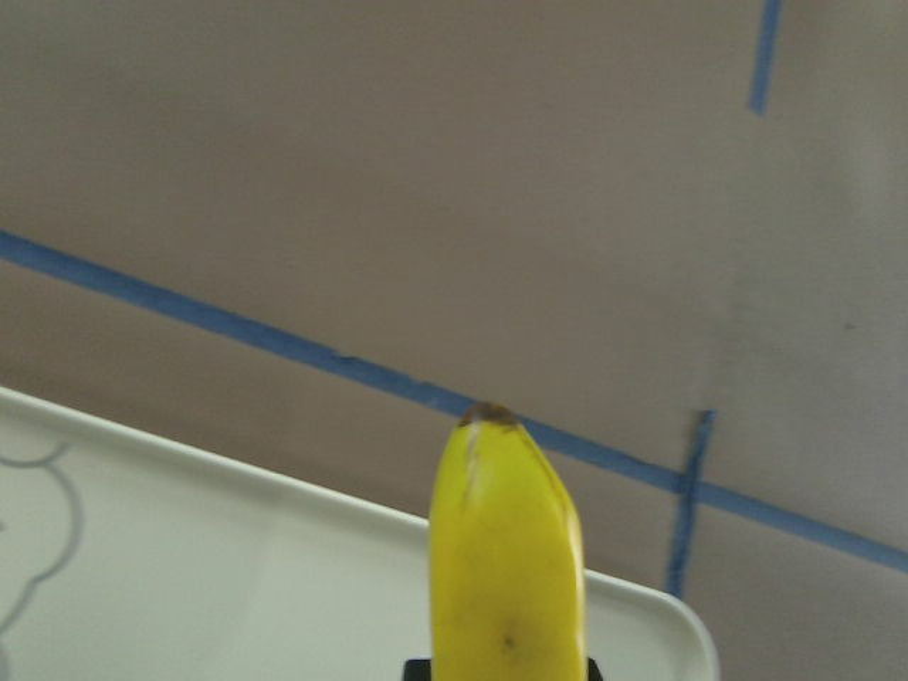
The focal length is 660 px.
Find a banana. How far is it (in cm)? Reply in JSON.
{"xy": [505, 545], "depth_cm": 12.2}
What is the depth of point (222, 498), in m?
0.241
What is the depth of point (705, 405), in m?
0.311
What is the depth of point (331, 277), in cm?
26.8
